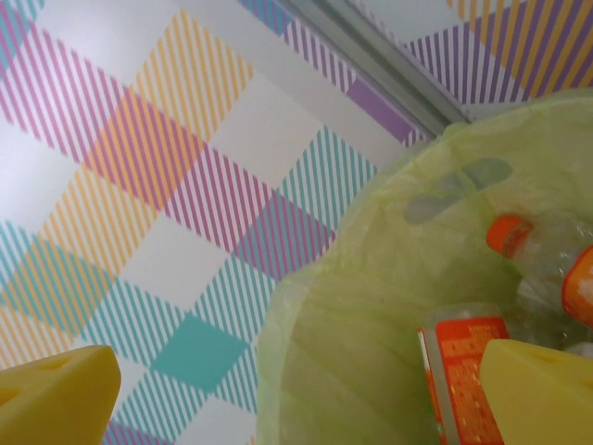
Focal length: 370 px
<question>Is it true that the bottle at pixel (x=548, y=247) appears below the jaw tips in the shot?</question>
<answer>No.</answer>
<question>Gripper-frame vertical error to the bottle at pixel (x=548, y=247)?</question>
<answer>Down 5.1 cm.</answer>
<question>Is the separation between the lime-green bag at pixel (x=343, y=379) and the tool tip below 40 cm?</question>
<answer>Yes.</answer>
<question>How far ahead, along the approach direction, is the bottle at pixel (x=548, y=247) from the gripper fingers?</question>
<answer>About 14.6 cm.</answer>
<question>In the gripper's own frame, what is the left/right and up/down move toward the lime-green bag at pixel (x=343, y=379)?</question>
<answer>Right 3.8 cm / down 16.5 cm.</answer>
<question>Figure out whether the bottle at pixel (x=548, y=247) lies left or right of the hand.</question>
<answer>Right.</answer>
